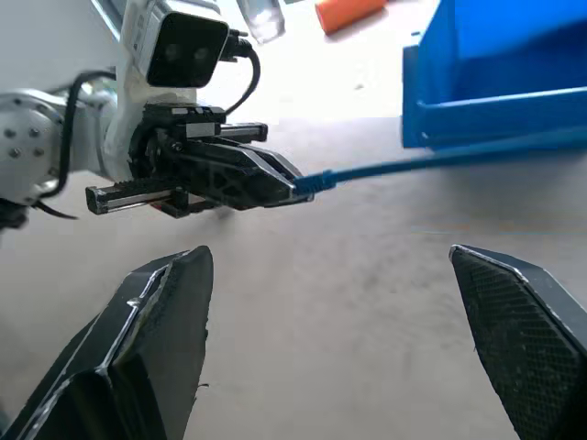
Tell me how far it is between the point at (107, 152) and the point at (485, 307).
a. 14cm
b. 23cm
b
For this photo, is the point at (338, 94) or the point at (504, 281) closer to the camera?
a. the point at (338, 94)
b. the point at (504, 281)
b
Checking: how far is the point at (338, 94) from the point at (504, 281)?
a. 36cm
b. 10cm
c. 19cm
a
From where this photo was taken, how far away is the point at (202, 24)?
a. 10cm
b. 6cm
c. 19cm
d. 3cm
c
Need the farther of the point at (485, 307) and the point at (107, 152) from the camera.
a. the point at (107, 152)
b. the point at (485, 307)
a
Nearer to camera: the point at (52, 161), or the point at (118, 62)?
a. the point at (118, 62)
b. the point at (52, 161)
a
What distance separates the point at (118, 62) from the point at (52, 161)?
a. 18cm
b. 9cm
b
